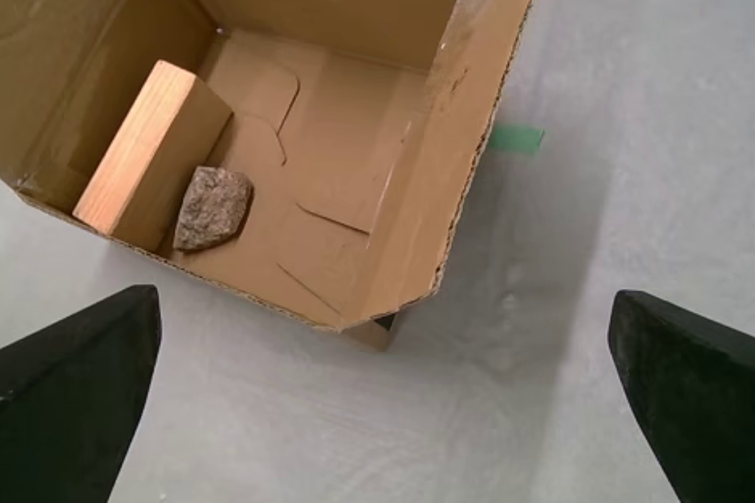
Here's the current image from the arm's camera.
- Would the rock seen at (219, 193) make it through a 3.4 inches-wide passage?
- yes
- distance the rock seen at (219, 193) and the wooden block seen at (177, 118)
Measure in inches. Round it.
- Around 2 inches, point to point.
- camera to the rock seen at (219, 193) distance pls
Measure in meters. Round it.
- Approximately 0.41 meters.
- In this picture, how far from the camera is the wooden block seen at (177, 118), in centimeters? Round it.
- Somewhere near 40 centimeters.
